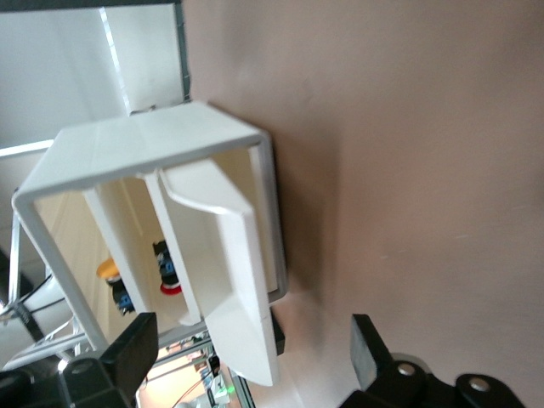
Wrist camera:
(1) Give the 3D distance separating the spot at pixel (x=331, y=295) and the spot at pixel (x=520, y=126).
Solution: about 28.4 centimeters
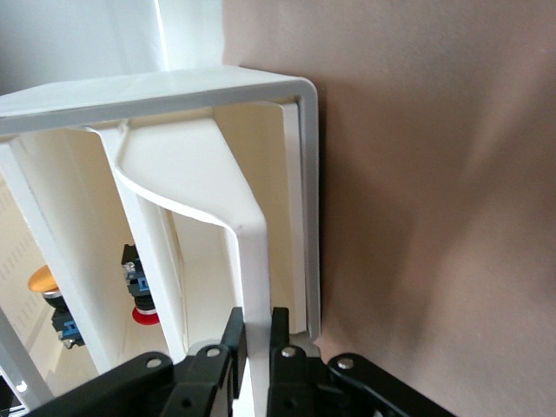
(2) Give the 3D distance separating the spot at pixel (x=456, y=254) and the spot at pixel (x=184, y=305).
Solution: about 32.5 centimeters
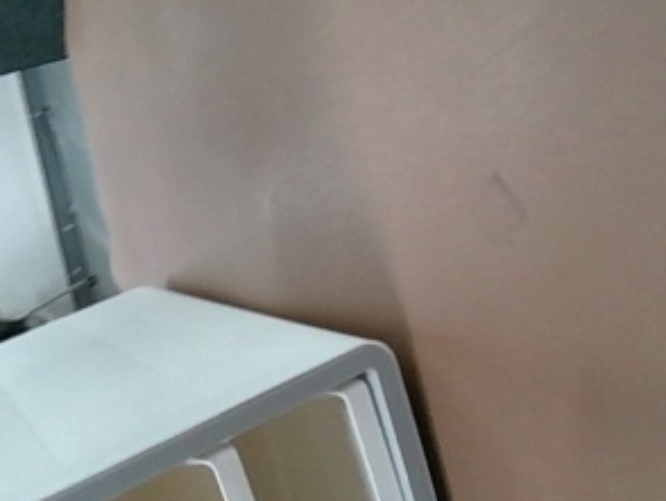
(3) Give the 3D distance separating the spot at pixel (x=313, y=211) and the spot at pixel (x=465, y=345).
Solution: about 11.4 centimeters
